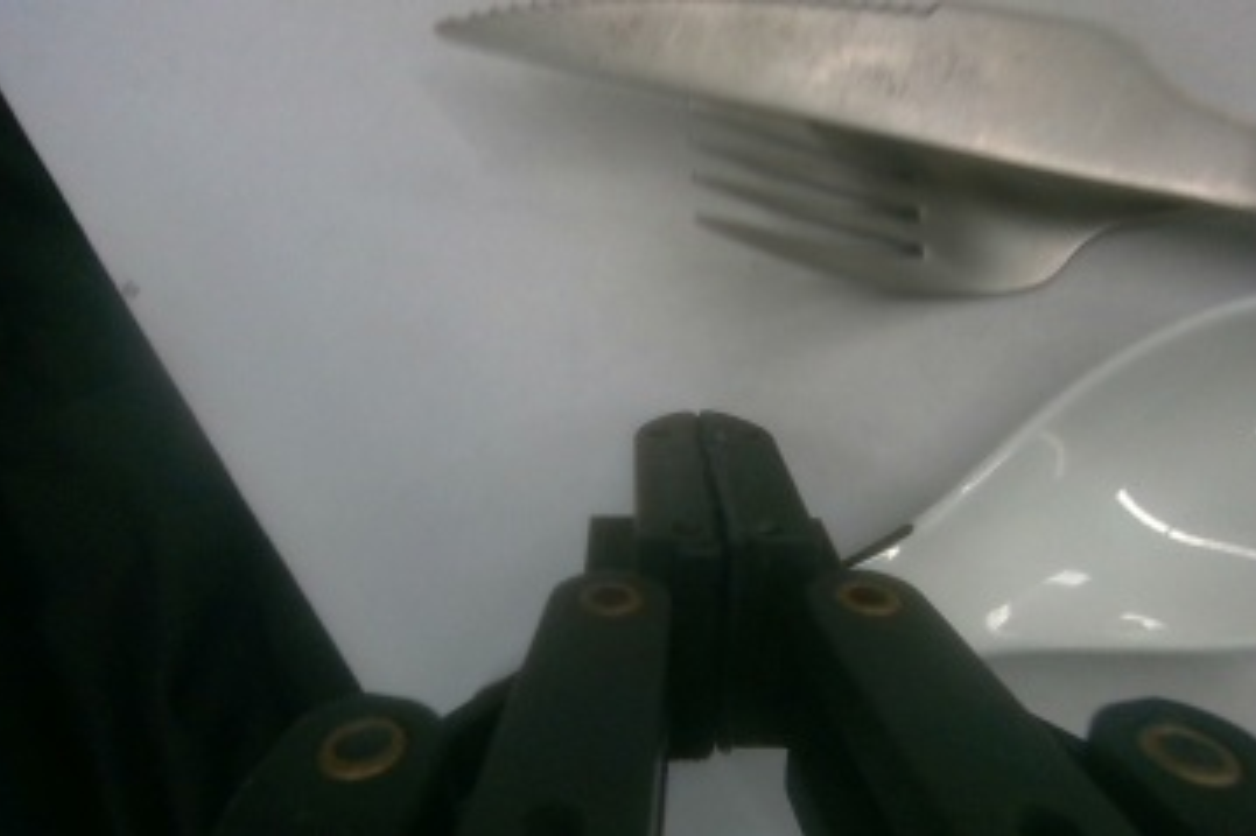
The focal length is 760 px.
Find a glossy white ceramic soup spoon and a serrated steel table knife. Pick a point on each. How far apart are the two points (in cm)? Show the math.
Glossy white ceramic soup spoon: at (1180, 508), depth ≈ 9.0 cm
Serrated steel table knife: at (939, 82), depth ≈ 10.4 cm
Offset in the image plane ≈ 6.2 cm
Depth offset = 10.4 - 9.0 = 1.4 cm
Straight-line distance = √(offset in the image plane² + depth offset²) = √(6.2² + 1.4²) = 6.4 cm
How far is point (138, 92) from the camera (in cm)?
13.9
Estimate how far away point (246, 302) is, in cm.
13.1
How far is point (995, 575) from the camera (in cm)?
9.1
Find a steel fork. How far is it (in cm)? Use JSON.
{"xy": [886, 218], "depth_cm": 11.5}
